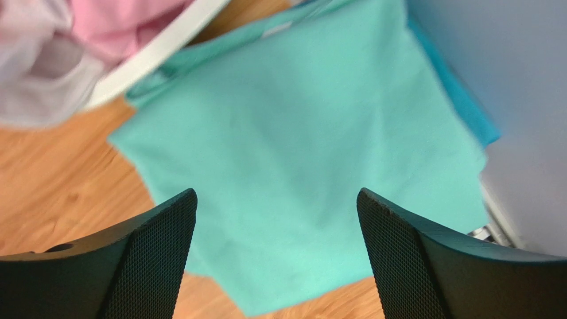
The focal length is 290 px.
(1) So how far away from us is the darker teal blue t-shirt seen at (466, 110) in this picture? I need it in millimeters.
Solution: I'd say 237 millimeters.
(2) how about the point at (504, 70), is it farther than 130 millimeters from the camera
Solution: Yes
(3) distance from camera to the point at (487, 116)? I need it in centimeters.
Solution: Somewhere near 24 centimeters.
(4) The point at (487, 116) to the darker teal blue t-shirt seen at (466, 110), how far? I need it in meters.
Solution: Straight line: 0.02 meters.
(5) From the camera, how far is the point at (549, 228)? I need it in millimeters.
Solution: Somewhere near 264 millimeters.
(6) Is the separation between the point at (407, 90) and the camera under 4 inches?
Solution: No
